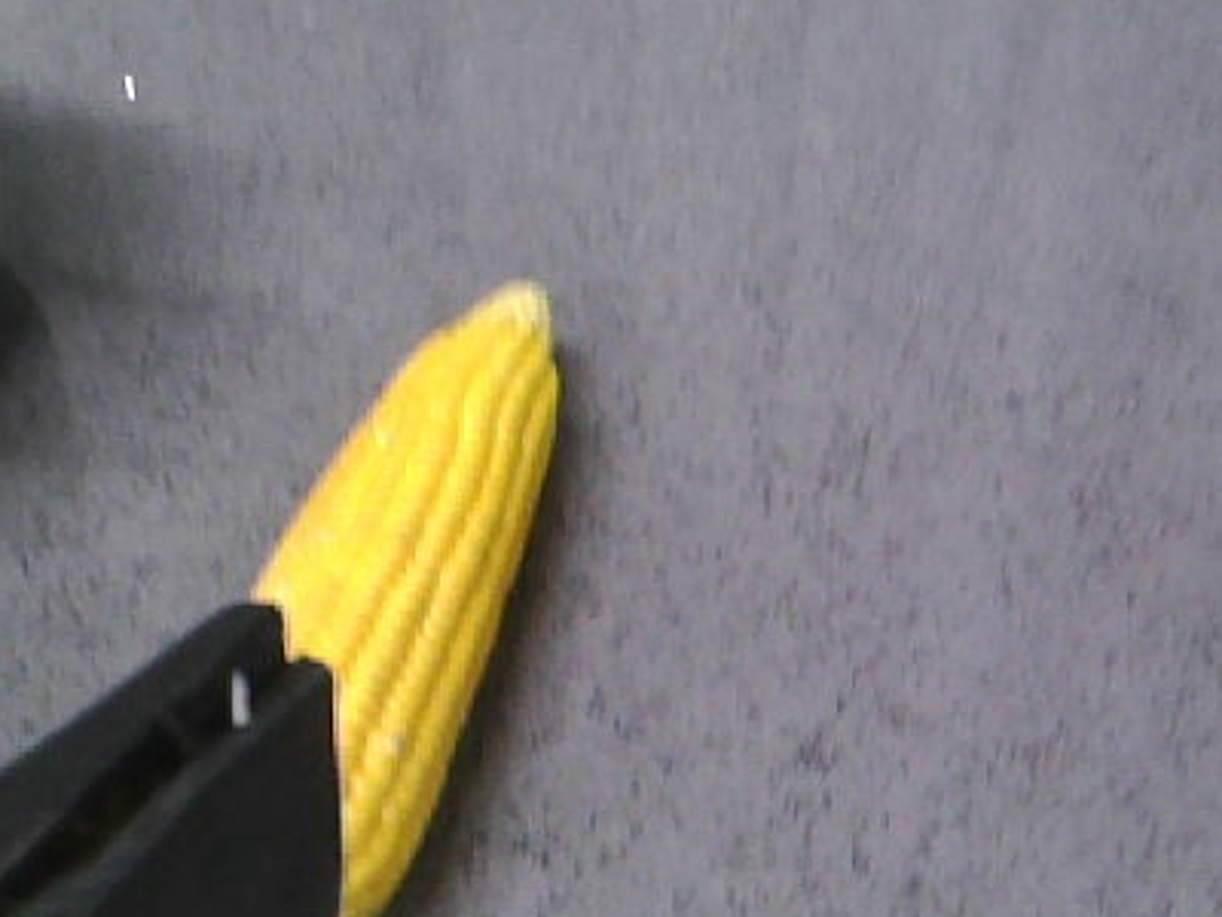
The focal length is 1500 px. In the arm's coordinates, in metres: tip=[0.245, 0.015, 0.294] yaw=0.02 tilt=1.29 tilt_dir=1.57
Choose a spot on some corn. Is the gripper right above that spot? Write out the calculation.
Corn: at (432, 567)
Where the gripper would land: below the picture
Error right in the picture ≈ -0.071 m
Error up in the picture ≈ 0.142 m
Picture right, in the arm's axes = (cos(yaw), sin(yaw)) = (cos(0.02), sin(0.02)) = (1.000, 0.020)
Picture up, in the arm's axes = (-sin(yaw), cos(yaw)) = (-0.020, 1.000)
Move = error right · picture right + error up · picture up = -0.071 · (1.000, 0.020) + 0.142 · (-0.020, 1.000) = (-0.074, 0.141) m
New position = tip + move = (0.245, 0.015) + (-0.074, 0.141) = (0.171, 0.156) m
Distance to move = √((-0.074)² + 0.141²) = 0.159 m
Lined up (within 0.02 m)? 0.159 ≥ 0.02, so no
